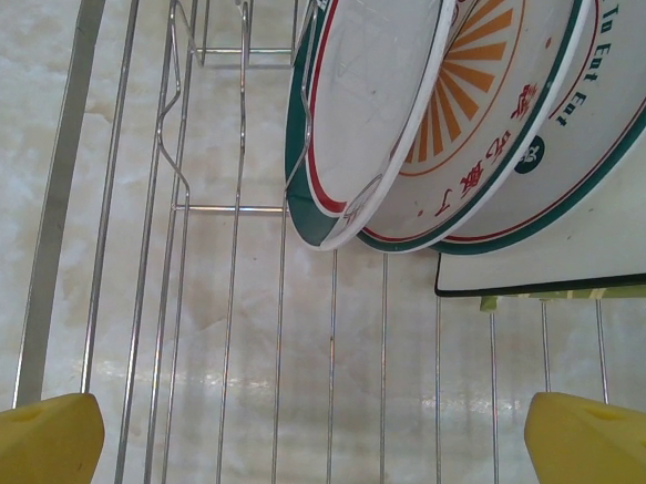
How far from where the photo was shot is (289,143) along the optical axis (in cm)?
27.9

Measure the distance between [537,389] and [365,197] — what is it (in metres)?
0.180

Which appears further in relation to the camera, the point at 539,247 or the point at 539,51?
the point at 539,247

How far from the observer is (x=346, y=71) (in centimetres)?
22.4

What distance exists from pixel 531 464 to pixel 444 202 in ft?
0.585

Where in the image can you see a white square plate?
(577,251)

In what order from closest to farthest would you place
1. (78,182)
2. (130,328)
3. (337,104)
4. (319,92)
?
(337,104), (319,92), (130,328), (78,182)

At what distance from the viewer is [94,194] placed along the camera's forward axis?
0.978 ft

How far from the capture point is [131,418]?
0.267 metres

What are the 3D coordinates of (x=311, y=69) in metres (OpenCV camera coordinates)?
(-0.007, -0.103, 0.262)

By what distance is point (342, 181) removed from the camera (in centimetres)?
21.2

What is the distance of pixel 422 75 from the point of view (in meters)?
0.129

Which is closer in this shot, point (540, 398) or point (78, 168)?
point (540, 398)

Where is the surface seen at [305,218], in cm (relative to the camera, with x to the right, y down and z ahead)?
(-1.0, -1.2, 23.3)

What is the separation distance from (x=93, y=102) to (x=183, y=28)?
0.282ft

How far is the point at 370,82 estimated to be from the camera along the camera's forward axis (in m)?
0.197

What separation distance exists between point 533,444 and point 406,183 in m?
0.146

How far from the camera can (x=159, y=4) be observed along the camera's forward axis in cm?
32.7
